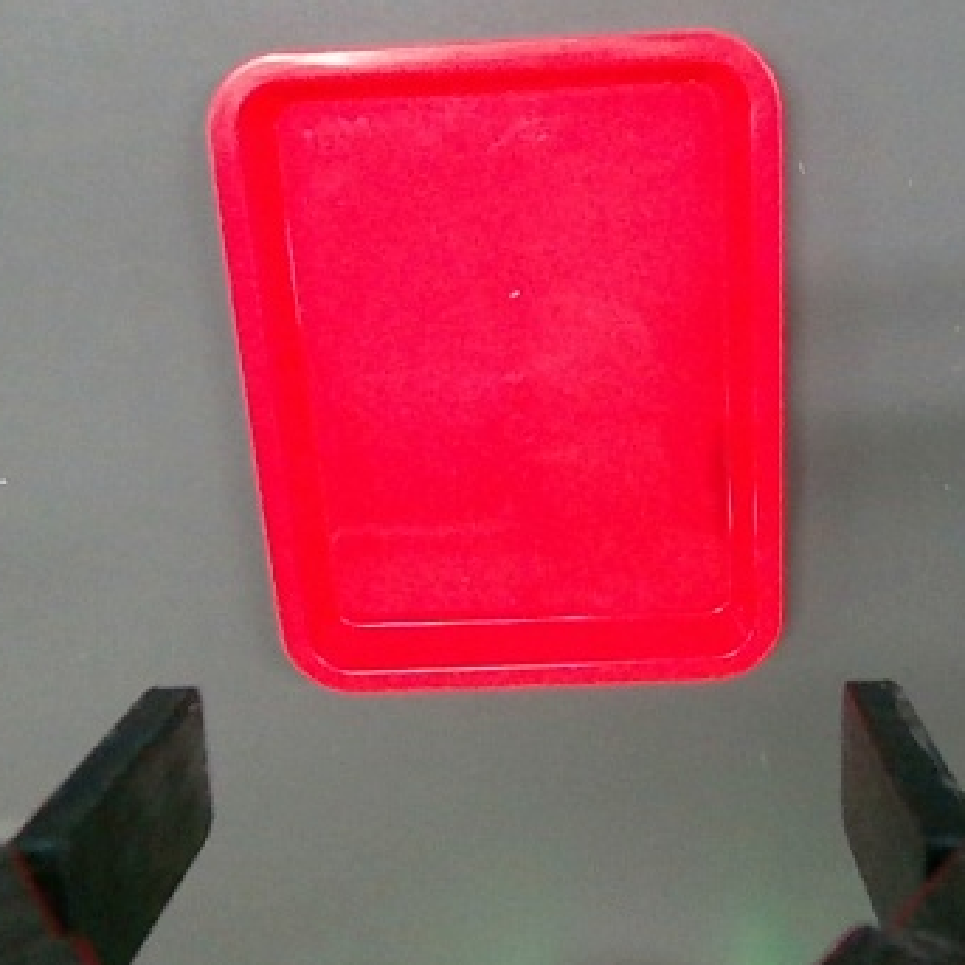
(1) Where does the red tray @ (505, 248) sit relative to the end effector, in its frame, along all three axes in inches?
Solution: 1.4 in to the left, 3.0 in up, 15.2 in forward
